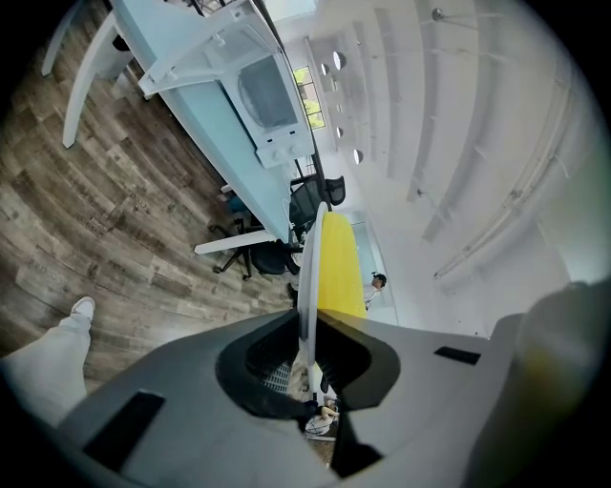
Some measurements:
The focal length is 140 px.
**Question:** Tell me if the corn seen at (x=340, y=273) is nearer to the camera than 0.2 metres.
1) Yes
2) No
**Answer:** 1

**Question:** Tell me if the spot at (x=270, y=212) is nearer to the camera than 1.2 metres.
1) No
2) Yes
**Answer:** 2

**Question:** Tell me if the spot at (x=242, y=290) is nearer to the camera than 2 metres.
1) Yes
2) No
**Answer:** 1

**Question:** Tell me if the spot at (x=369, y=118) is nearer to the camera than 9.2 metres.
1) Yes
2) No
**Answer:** 1

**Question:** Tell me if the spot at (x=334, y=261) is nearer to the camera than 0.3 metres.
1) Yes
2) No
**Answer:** 1

